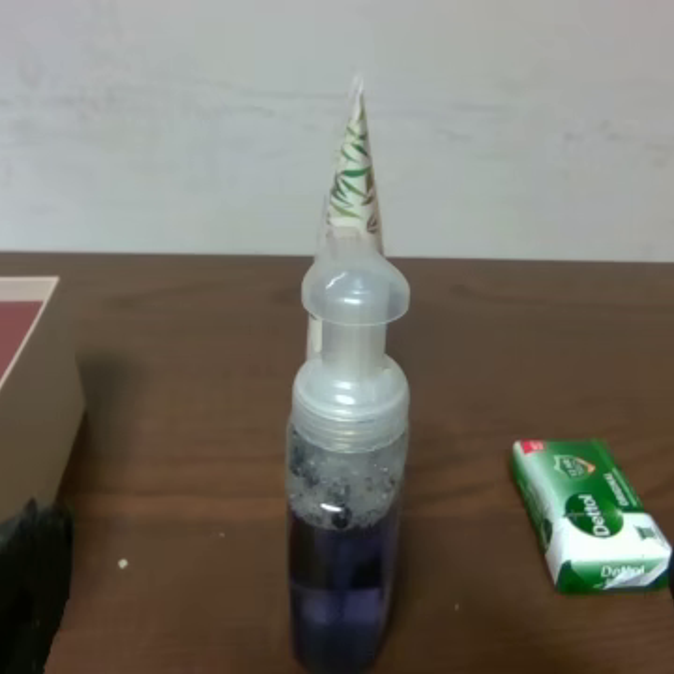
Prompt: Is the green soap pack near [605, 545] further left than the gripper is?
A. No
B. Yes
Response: A. No

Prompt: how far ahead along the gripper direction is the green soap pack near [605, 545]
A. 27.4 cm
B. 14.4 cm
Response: B. 14.4 cm

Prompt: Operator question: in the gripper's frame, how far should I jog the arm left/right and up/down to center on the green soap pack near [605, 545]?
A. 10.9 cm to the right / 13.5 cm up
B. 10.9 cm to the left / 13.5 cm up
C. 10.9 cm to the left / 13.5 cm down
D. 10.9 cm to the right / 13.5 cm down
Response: D. 10.9 cm to the right / 13.5 cm down

